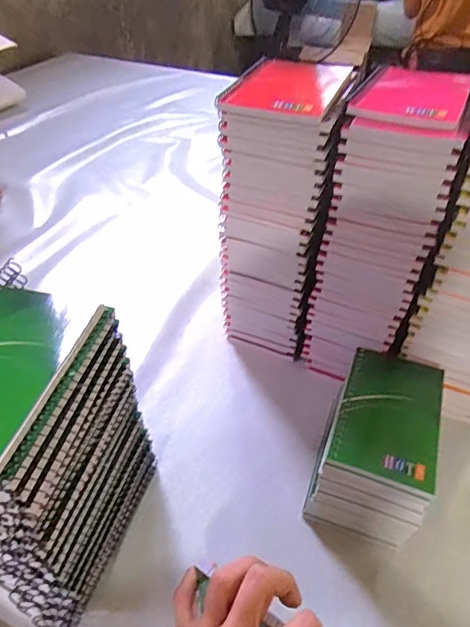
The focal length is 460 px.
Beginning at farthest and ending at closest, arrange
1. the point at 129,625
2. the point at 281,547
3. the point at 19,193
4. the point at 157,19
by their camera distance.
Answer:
the point at 157,19, the point at 19,193, the point at 281,547, the point at 129,625

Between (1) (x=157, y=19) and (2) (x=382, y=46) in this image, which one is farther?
(2) (x=382, y=46)

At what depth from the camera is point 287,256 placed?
43.7 cm

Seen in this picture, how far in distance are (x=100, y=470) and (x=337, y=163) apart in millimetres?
291

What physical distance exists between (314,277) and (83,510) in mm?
280

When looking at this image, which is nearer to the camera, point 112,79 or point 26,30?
point 112,79

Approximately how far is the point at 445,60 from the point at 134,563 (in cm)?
197.6

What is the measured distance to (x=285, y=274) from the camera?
0.454 meters

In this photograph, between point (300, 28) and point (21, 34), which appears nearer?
point (21, 34)

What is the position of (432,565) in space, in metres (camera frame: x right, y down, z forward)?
(0.159, 0.203, 0.374)

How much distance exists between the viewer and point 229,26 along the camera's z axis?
214.7 cm

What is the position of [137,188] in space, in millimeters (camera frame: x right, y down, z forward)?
(-175, -223, 829)

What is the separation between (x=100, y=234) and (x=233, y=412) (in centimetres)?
39.2

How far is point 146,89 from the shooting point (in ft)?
3.828

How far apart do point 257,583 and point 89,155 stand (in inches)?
31.96

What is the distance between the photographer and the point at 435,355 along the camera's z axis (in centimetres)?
44.9

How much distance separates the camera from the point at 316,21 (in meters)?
1.793

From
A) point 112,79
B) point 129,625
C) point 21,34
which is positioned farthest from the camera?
point 21,34

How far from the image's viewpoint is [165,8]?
5.987 ft

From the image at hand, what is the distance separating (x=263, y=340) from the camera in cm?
53.8

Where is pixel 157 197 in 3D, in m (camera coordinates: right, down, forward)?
(-0.140, -0.209, 0.836)

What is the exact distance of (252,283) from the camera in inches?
18.99

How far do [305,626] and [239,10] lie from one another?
7.808ft
